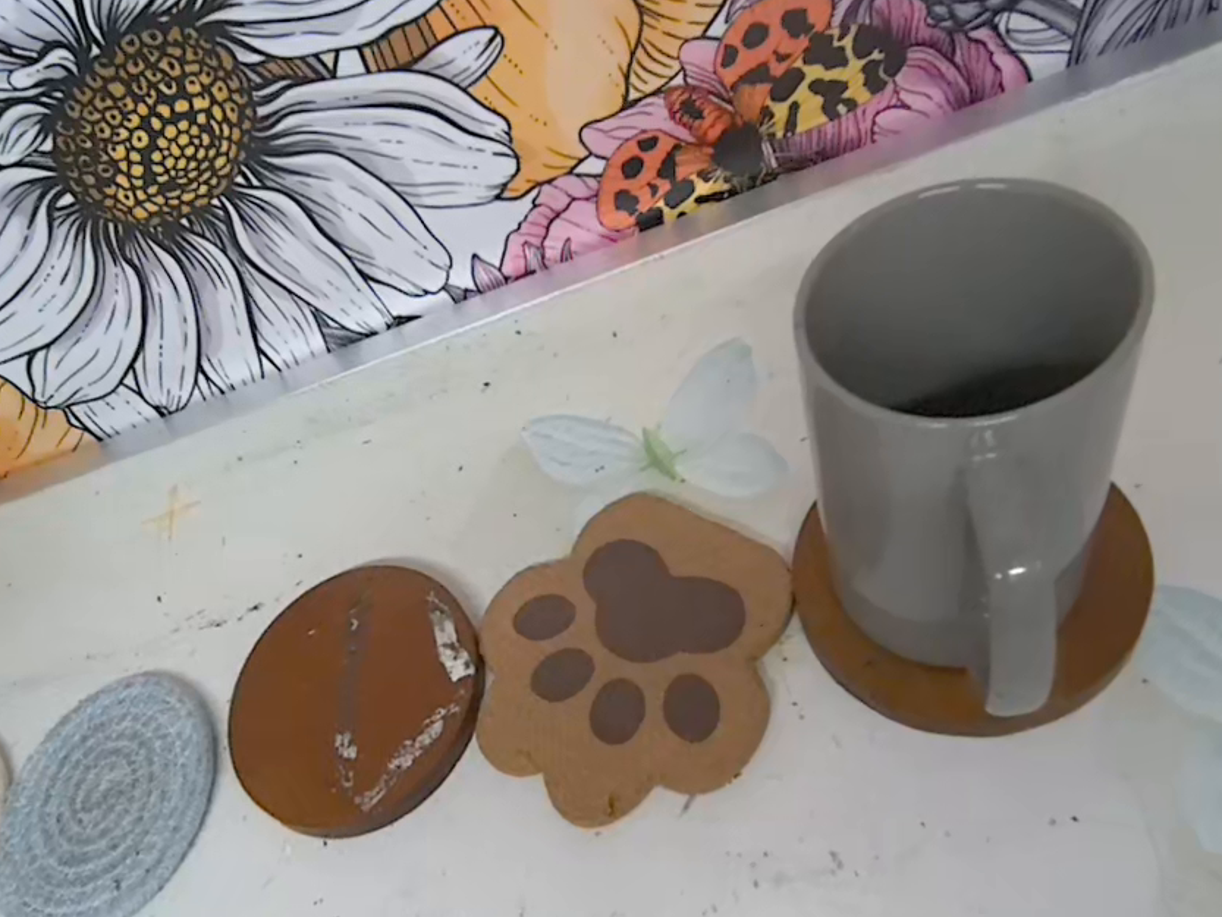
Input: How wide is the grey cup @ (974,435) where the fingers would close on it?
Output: Close to 7.7 cm.
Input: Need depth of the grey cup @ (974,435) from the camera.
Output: Its depth is about 22.7 cm.
